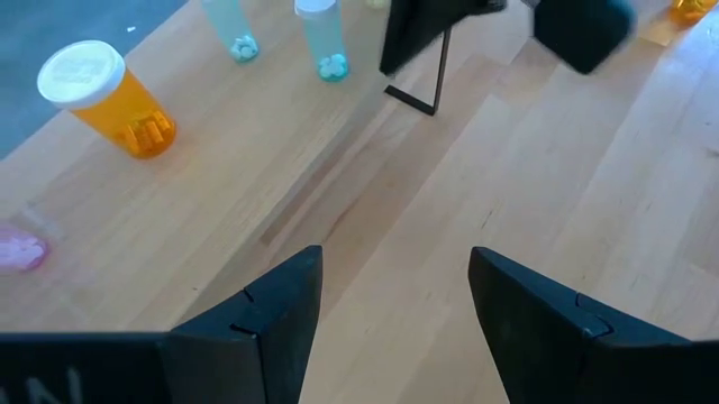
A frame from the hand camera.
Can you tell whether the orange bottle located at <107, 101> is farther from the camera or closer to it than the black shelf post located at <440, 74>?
Closer
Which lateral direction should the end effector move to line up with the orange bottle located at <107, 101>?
Left
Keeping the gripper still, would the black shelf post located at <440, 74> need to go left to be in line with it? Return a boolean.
True
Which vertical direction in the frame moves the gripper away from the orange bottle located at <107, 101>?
Down
